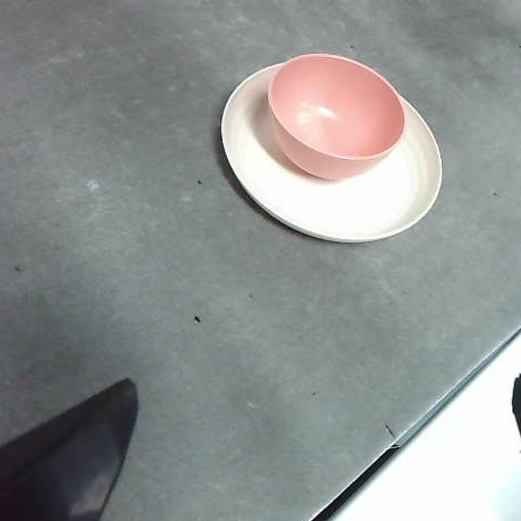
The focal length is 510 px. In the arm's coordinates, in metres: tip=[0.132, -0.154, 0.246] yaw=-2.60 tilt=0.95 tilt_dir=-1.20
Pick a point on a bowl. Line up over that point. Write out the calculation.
Bowl: at (334, 114)
Going straight down, the gripper lands at: (241, 516)
Gap right in the picture ≈ 0.056 m
Gap up in the picture ≈ 0.345 m
Picture right, in the arm's axes = (cos(yaw), sin(yaw)) = (cos(-2.60), sin(-2.60)) = (-0.857, -0.516)
Picture up, in the arm's axes = (-sin(yaw), cos(yaw)) = (0.516, -0.857)
Move = gap right × picture right + gap up × picture up = 0.056 × (-0.857, -0.516) + 0.345 × (0.516, -0.857) = (0.130, -0.325) m
New position = tip + move = (0.132, -0.154) + (0.130, -0.325) = (0.262, -0.479) m
Distance to move = √(0.130² + (-0.325)²) = 0.350 m
Lined up already (within 0.02 m)? 0.350 ≥ 0.02, so no
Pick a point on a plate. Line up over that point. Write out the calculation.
Plate: at (391, 195)
Going straight down, the gripper lands at: (241, 516)
Gap right in the picture ≈ 0.111 m
Gap up in the picture ≈ 0.264 m
Picture right, in the arm's axes = (cos(yaw), sin(yaw)) = (cos(-2.60), sin(-2.60)) = (-0.857, -0.516)
Picture up, in the arm's axes = (-sin(yaw), cos(yaw)) = (0.516, -0.857)
Move = gap right × picture right + gap up × picture up = 0.111 × (-0.857, -0.516) + 0.264 × (0.516, -0.857) = (0.041, -0.284) m
New position = tip + move = (0.132, -0.154) + (0.041, -0.284) = (0.173, -0.438) m
Distance to move = √(0.041² + (-0.284)²) = 0.287 m
Lined up already (within 0.02 m)? 0.287 ≥ 0.02, so no
